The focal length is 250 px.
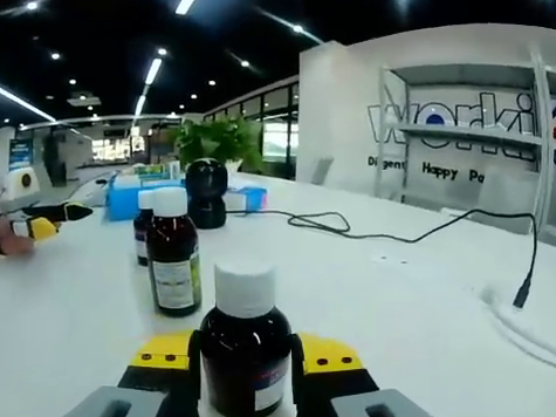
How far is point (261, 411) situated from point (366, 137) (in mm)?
3072

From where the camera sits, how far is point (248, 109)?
564.5 centimetres

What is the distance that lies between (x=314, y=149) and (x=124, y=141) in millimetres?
4971

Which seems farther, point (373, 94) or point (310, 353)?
point (373, 94)

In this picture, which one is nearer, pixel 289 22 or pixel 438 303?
pixel 438 303

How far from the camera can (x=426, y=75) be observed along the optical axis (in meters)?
1.757

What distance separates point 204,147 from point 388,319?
73.4 cm

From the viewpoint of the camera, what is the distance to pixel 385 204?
0.836 m

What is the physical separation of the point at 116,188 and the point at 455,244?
772mm

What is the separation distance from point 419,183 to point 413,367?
259.4 cm

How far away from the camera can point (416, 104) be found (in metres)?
2.187

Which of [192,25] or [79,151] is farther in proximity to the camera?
[79,151]

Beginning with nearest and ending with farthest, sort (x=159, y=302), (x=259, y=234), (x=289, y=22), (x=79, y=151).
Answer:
1. (x=159, y=302)
2. (x=259, y=234)
3. (x=289, y=22)
4. (x=79, y=151)

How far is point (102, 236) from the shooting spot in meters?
0.386

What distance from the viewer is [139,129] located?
565.1cm

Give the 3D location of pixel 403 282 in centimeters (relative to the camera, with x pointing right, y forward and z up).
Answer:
(16.2, 27.9, -9.3)

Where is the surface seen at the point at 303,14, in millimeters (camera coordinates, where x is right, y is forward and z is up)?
(396, 2439, 2469)

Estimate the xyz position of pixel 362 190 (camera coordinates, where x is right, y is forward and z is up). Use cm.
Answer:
(104.7, 294.8, 22.7)

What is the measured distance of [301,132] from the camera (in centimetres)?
350.7

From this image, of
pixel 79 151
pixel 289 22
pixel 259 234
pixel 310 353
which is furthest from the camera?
pixel 79 151

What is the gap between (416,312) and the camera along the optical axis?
0.706 feet

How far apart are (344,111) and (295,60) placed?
67.13 inches

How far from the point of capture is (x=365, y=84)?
2680 millimetres
